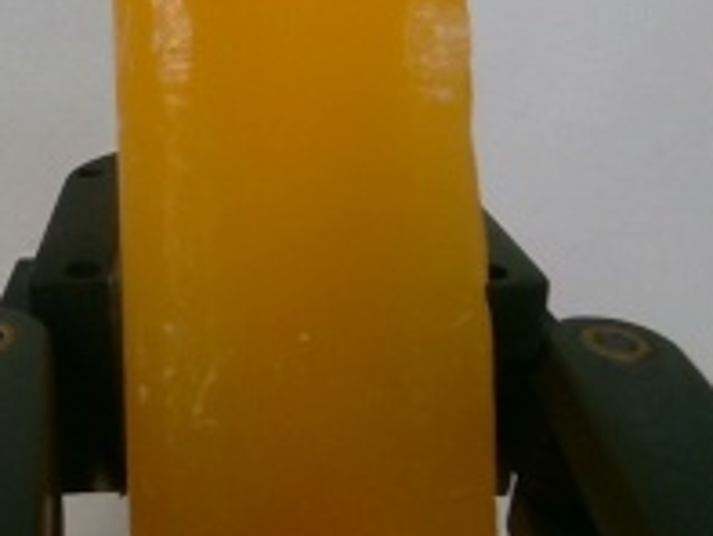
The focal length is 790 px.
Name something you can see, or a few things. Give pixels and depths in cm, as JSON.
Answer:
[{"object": "orange block", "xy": [302, 240], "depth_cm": 7.4}]

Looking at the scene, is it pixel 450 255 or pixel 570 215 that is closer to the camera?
pixel 450 255

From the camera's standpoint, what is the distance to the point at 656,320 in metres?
0.19

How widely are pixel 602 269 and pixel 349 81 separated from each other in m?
0.13

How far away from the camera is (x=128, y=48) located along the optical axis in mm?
74

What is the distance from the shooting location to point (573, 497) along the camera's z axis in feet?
0.26

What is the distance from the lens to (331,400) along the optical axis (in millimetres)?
74

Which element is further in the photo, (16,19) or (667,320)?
(667,320)

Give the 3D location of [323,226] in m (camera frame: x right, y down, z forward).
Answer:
(-0.003, -0.004, 0.075)

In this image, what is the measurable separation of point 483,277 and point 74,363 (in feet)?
0.14

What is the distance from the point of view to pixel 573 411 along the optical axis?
0.07m

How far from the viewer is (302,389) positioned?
7.4 centimetres

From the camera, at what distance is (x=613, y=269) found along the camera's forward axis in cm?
19.2

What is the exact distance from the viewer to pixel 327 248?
0.07 metres

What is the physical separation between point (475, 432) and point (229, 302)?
0.087 ft

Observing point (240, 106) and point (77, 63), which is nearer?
point (240, 106)

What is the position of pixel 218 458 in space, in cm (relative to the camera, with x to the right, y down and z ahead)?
(-1.3, 1.8, 7.2)

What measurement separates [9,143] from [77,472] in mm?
104
